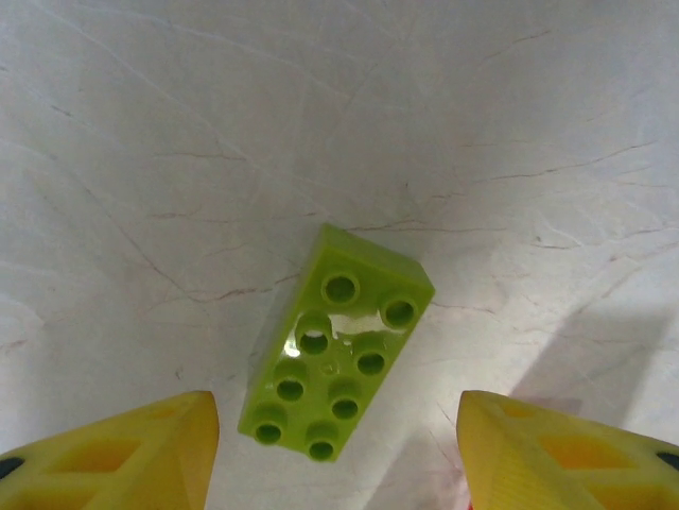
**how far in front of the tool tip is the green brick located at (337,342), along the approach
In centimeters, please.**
1.9 cm

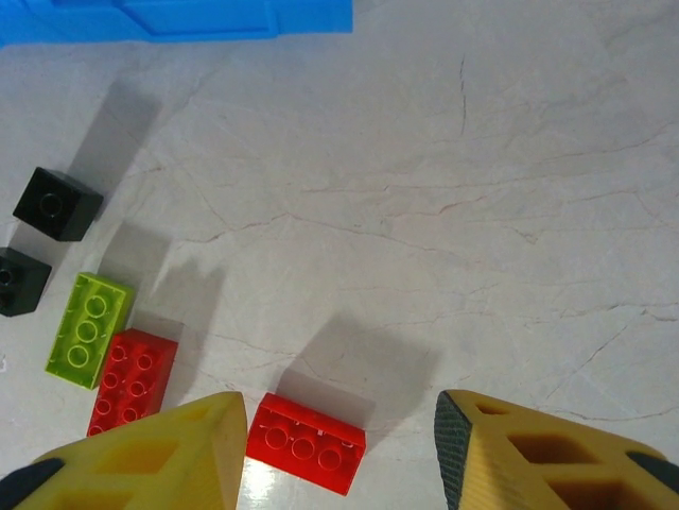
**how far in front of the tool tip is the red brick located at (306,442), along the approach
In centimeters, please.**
9.5 cm

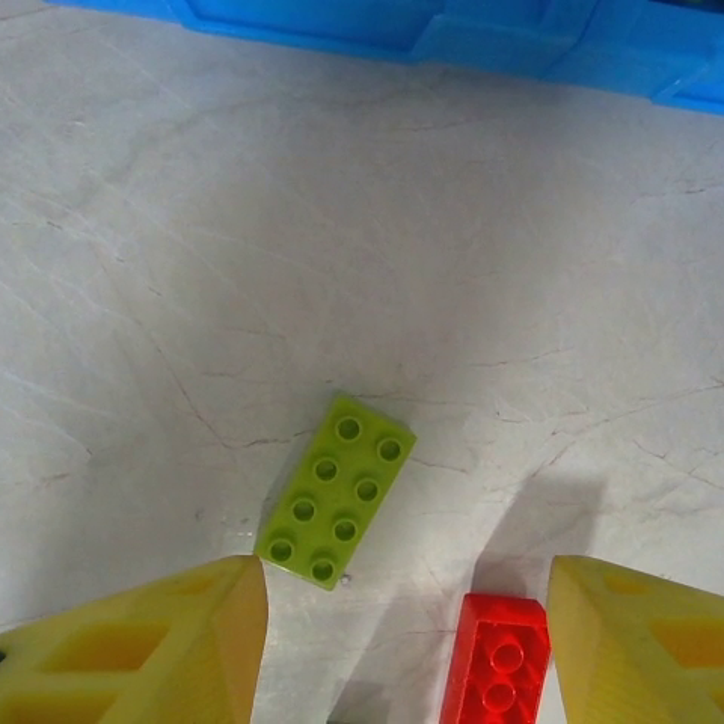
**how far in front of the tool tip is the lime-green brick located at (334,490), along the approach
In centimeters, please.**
9.7 cm

